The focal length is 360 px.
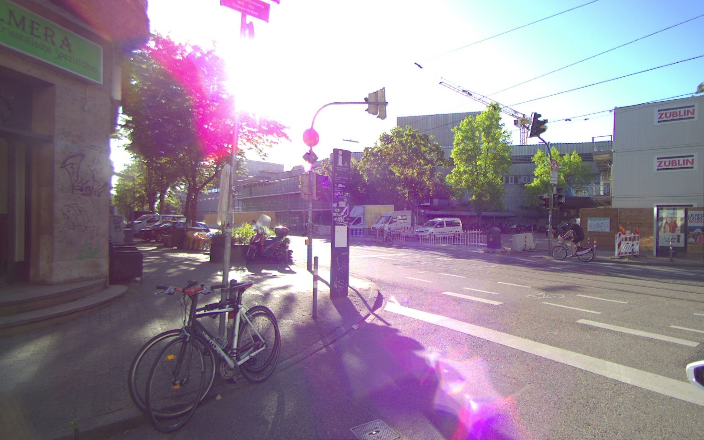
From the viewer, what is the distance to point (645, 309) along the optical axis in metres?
6.45

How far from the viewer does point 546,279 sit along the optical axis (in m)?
9.81

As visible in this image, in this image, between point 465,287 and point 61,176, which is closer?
point 61,176

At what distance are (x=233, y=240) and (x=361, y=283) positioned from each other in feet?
19.6

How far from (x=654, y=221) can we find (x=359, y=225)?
21.5 m

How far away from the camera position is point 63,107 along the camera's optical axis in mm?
5543

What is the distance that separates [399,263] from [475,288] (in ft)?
15.9

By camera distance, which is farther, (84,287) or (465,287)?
(465,287)

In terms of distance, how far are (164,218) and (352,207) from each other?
19.9 m

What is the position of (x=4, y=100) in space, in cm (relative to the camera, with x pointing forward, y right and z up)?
(517, -501, 168)

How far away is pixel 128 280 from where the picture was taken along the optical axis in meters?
7.28

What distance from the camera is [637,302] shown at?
7007 mm

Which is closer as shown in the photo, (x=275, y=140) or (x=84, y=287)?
(x=84, y=287)

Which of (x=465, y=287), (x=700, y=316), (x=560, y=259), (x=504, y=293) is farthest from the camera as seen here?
(x=560, y=259)

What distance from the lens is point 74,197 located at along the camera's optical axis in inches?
228

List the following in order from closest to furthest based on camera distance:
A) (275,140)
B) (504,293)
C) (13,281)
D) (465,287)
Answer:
(13,281)
(504,293)
(465,287)
(275,140)

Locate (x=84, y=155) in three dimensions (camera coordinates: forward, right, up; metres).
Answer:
(5.88, -4.40, 1.05)

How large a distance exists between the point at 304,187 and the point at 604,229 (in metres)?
20.6

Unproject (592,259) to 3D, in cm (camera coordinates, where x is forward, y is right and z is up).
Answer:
(1574, 1038, -155)

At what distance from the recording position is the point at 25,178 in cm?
542

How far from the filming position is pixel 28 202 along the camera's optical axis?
5.50 metres

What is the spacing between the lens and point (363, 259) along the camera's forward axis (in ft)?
48.3

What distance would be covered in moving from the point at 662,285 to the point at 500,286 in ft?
13.8
